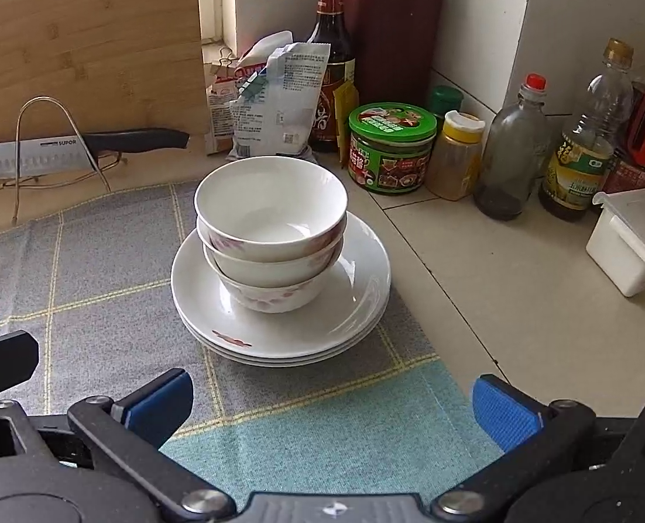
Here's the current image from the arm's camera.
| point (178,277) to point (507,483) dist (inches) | 13 |
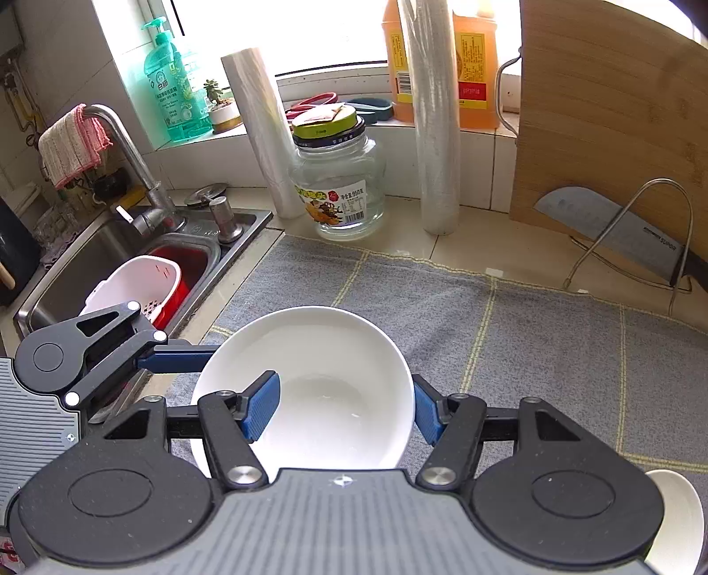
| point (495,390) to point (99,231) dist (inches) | 37 |
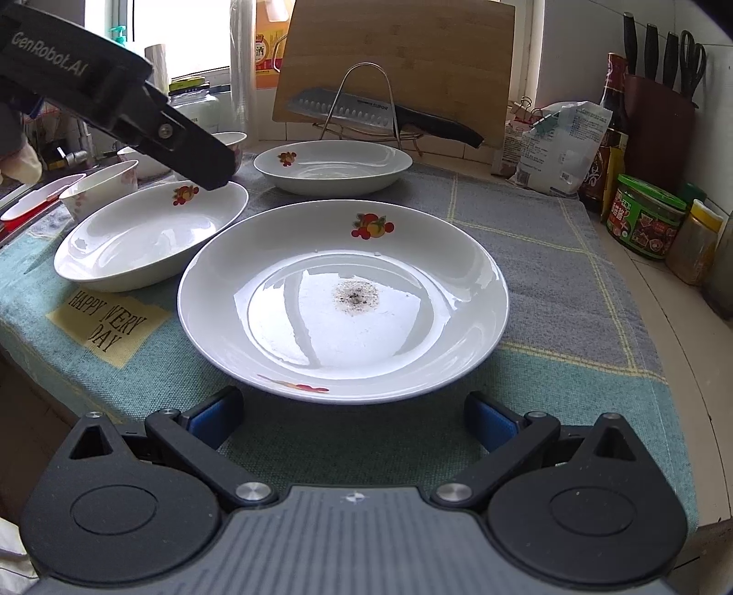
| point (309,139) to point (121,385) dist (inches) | 22 |
